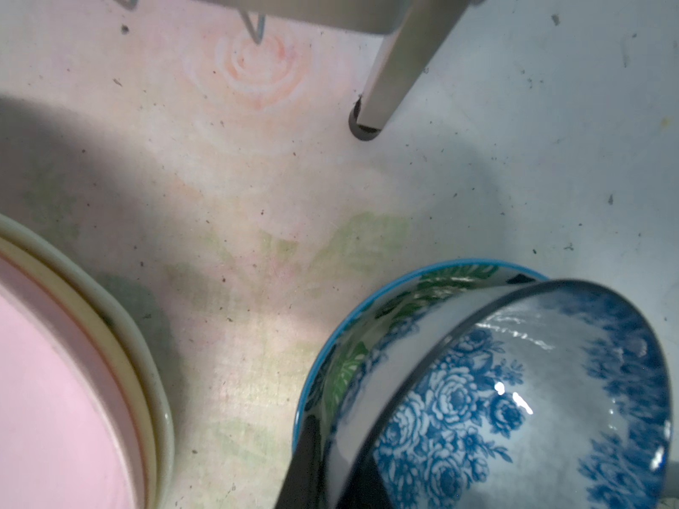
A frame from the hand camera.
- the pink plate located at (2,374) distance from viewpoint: 10.5 cm
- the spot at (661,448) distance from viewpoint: 9.6 cm
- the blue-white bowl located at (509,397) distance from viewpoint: 11.8 cm
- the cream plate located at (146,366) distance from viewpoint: 11.3 cm
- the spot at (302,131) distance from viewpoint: 13.7 cm
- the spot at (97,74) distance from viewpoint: 12.2 cm
